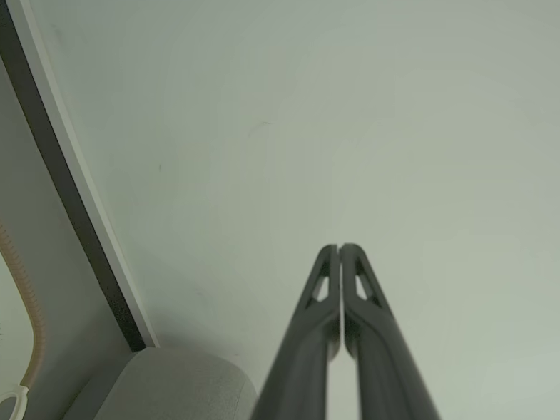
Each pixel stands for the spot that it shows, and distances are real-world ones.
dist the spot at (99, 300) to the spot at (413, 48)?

~764 millimetres.

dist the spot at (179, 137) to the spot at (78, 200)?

~240 millimetres.

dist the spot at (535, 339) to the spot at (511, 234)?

~308 millimetres.

